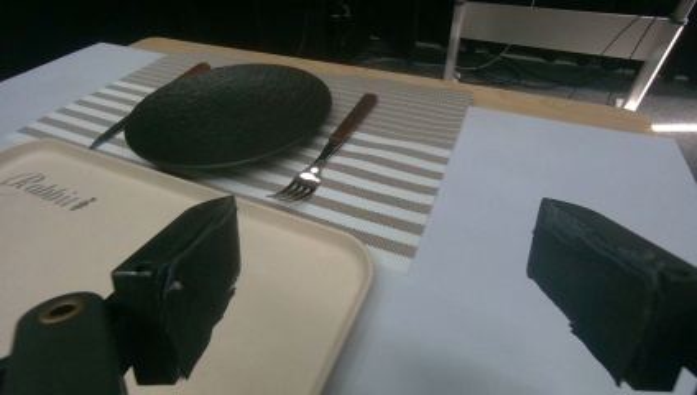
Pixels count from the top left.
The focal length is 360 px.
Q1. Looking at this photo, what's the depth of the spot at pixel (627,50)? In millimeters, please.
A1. 1360mm

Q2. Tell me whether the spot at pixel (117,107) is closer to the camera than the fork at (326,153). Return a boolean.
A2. False

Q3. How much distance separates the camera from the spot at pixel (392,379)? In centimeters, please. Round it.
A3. 19cm

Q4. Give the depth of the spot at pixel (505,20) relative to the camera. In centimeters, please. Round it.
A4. 149cm

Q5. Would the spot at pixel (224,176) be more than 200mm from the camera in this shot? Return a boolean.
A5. True

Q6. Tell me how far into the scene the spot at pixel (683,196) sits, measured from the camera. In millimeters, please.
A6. 288mm

